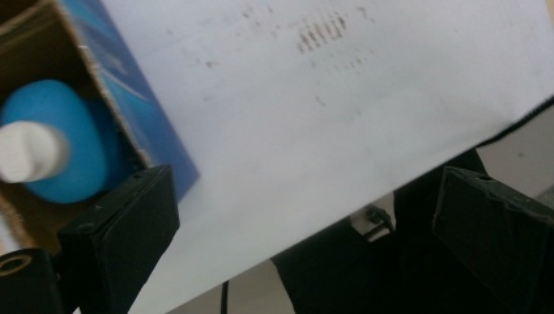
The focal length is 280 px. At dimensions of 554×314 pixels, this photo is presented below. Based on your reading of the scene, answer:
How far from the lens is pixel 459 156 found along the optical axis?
0.508m

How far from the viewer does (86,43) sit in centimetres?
18.2

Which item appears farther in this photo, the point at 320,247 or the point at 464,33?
the point at 320,247

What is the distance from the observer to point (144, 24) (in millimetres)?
333

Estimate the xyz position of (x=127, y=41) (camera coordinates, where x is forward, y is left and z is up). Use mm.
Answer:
(331, 176, 136)

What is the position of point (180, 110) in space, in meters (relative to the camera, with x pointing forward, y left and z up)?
(0.348, 0.118, 0.058)

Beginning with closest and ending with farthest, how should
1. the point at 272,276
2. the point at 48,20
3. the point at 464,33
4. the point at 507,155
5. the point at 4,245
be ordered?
1. the point at 48,20
2. the point at 4,245
3. the point at 464,33
4. the point at 272,276
5. the point at 507,155

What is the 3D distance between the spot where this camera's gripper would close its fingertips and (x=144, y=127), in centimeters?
16.3

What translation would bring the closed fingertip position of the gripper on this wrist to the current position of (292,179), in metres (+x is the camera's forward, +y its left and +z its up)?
(0.267, -0.010, -0.023)

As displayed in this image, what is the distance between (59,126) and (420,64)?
0.415 meters

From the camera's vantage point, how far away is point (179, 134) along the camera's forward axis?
35.0 cm

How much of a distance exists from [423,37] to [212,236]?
396 mm

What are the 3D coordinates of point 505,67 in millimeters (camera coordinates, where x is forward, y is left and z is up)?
(417, -337, 133)

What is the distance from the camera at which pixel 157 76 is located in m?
0.340

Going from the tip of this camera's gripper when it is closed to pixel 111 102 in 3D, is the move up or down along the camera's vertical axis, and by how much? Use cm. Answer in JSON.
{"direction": "up", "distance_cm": 4.3}

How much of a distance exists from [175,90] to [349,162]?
9.64 inches

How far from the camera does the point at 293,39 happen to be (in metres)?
0.363

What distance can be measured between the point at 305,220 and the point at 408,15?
0.314 metres

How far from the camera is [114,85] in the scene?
0.198 metres

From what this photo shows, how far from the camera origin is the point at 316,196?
389 mm

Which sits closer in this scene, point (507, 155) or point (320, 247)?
point (320, 247)

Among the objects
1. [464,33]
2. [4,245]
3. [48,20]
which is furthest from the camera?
[464,33]

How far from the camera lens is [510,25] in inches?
16.23

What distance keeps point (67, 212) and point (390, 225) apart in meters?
0.982

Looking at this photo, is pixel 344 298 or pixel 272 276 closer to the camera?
pixel 344 298

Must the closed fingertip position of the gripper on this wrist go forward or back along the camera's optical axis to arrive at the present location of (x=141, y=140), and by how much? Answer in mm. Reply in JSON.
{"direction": "forward", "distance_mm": 86}

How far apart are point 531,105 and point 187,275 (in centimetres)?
56.1
